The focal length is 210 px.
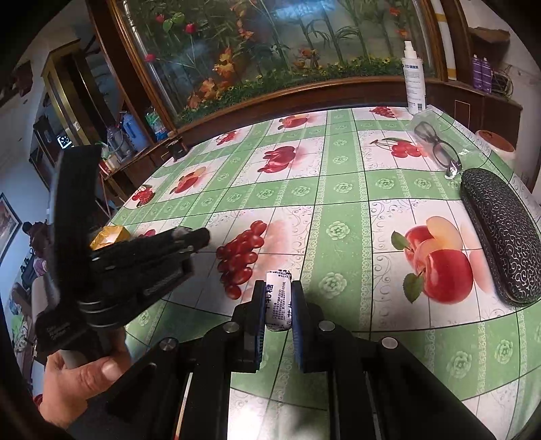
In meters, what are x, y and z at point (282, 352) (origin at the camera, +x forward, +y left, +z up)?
(0.132, -0.005, -0.085)

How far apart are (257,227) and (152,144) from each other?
62.17 inches

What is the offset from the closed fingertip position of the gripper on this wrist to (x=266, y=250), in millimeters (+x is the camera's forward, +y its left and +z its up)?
(73, 11, 20)

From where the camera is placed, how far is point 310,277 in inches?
6.62

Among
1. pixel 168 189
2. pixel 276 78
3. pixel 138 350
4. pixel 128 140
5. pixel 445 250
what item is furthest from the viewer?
pixel 128 140

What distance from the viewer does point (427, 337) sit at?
10.1 cm

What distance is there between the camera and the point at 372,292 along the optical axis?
14.0 cm

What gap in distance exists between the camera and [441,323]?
102mm

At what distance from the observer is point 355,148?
11.03 inches

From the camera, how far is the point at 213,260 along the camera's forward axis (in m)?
0.216

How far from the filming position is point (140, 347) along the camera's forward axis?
6.43 inches

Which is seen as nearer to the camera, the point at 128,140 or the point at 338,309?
the point at 338,309

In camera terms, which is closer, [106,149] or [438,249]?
[438,249]

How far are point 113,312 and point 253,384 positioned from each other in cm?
10.4

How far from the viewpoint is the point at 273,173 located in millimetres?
301

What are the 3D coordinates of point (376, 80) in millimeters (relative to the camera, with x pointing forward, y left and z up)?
(762, -516, 784)

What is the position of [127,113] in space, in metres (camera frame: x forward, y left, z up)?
(1.148, 1.197, 0.959)

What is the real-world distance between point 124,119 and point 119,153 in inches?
11.31

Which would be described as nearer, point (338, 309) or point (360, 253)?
point (338, 309)

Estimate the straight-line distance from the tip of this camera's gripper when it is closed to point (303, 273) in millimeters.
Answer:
49

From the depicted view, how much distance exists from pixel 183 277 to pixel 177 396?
84mm

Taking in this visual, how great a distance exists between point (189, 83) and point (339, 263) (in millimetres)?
1449

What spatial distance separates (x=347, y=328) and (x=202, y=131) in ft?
4.611

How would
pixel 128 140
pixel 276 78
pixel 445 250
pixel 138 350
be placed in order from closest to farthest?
pixel 445 250 < pixel 138 350 < pixel 276 78 < pixel 128 140

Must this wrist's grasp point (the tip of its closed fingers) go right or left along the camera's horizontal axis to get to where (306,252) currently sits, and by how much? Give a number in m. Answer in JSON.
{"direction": "right", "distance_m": 0.026}

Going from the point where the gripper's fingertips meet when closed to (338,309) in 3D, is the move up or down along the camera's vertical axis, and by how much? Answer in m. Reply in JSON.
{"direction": "down", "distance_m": 0.020}

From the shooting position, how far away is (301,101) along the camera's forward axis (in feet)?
3.152
